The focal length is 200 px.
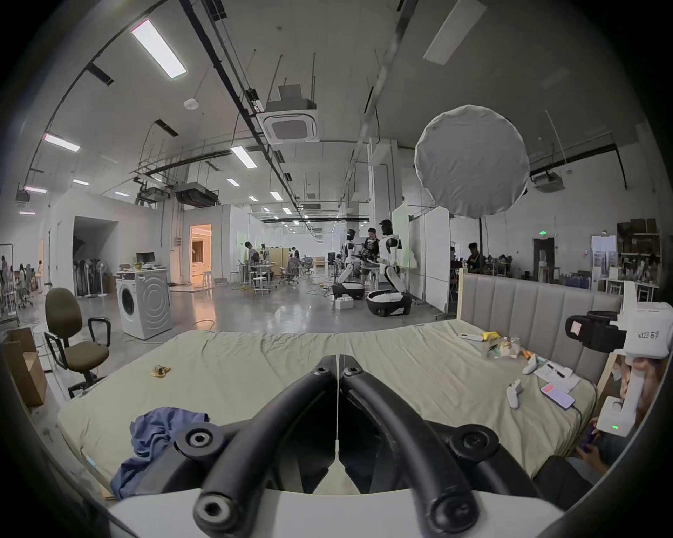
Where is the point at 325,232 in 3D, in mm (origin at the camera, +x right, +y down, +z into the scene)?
(-459, -1497, 7876)

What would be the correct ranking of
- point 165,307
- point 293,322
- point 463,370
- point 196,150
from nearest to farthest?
point 463,370 < point 165,307 < point 293,322 < point 196,150

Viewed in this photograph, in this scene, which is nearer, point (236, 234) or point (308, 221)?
point (236, 234)

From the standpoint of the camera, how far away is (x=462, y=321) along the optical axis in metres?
1.231

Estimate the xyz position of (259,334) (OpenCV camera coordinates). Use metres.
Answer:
(-0.486, 0.408, 1.159)

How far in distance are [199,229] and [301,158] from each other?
4979 mm

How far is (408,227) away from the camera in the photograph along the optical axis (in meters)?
4.125

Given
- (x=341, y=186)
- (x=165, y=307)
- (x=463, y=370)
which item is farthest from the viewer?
(x=341, y=186)

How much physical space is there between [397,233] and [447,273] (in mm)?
2115

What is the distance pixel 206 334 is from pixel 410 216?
465.6 cm

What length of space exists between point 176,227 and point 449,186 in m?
8.606

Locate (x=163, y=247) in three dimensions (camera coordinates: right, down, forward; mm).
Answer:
(-6571, -860, 5650)

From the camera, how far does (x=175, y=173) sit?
549.7 cm

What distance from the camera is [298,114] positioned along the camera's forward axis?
2.552 metres

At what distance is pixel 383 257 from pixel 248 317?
2.466 m

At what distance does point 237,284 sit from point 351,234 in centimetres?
443.8

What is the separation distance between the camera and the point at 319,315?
3.306 metres

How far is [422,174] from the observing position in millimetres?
1265

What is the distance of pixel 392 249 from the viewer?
3.042 m

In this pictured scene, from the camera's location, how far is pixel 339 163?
757.1cm

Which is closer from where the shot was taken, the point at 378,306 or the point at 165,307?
the point at 165,307

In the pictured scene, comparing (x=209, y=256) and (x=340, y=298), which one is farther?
(x=209, y=256)

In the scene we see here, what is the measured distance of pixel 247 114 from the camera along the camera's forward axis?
265.9cm
